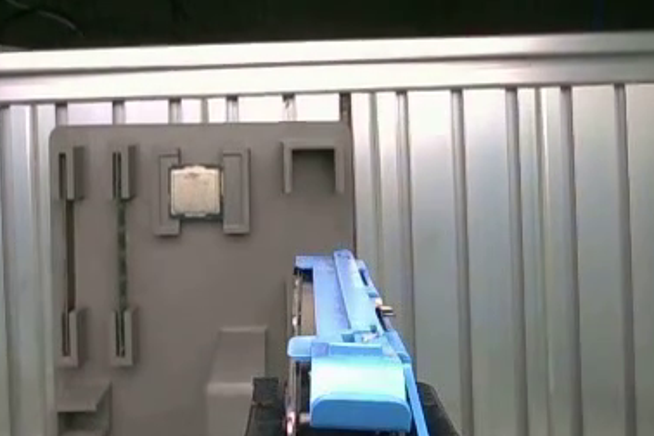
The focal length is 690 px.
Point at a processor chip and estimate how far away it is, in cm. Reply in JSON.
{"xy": [199, 189], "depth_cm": 46.1}
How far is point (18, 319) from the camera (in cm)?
47.7
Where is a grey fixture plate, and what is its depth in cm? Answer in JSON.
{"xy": [135, 307], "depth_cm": 46.8}
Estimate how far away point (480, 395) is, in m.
0.49
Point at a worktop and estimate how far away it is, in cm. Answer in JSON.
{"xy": [583, 272], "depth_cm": 49.4}
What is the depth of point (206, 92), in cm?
48.1
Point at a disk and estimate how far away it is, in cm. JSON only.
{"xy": [339, 317], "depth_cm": 16.8}
